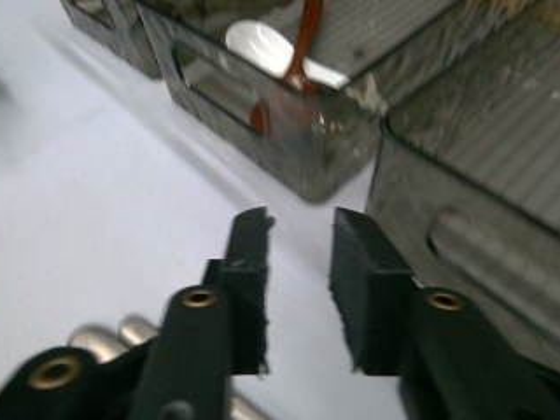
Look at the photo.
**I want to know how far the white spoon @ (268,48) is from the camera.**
Approximately 28.0 cm.

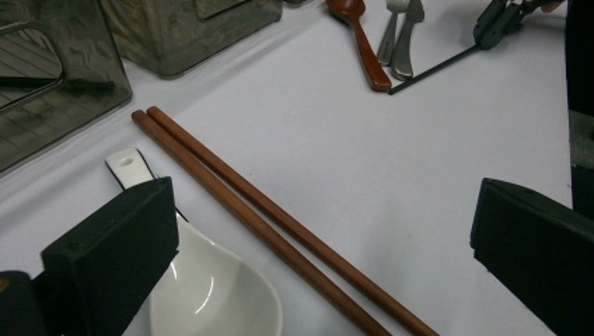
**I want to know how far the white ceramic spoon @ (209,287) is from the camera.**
Approximately 12.4 cm.

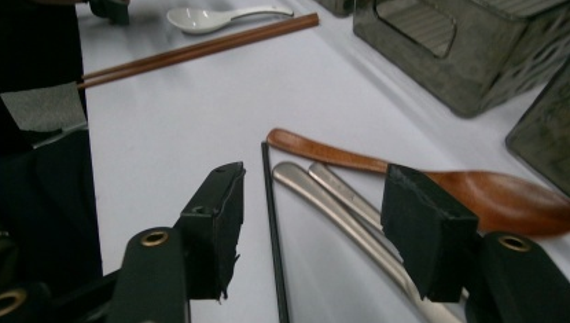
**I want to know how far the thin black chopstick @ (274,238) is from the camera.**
Approximately 17.8 cm.

